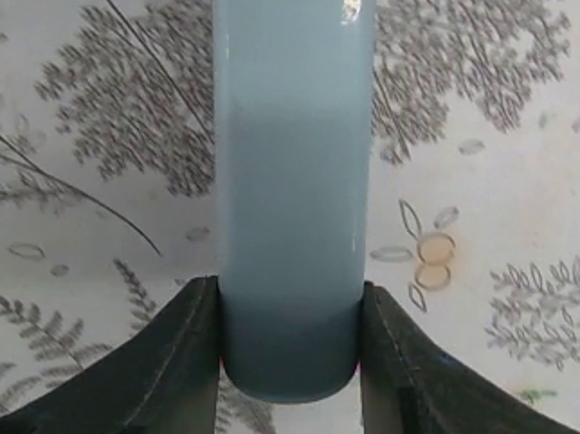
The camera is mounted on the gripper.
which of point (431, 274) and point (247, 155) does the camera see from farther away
point (431, 274)

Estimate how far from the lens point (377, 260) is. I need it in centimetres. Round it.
18cm

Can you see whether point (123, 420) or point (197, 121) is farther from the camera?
point (197, 121)

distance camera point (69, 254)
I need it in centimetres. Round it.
18cm

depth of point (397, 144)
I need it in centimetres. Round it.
17cm

